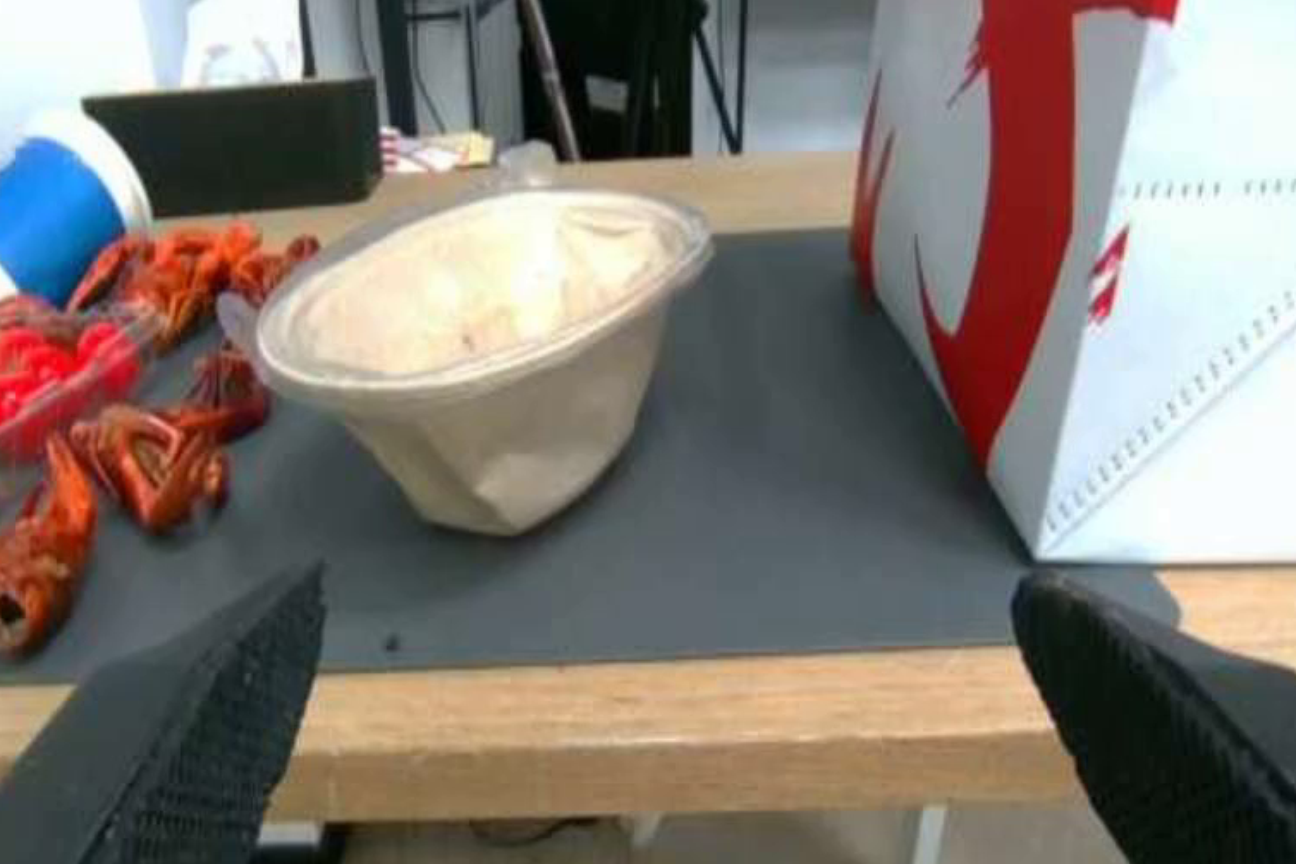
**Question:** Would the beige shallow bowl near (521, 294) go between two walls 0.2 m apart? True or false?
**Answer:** True.

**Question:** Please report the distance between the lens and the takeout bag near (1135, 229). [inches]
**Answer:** I'd estimate 9.5 in.

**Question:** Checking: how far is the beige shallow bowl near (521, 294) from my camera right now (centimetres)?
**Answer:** 38.7 cm.

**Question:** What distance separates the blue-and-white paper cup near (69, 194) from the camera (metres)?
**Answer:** Approximately 0.528 m.

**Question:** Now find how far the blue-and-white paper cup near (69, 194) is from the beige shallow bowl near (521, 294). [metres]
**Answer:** roughly 0.341 m

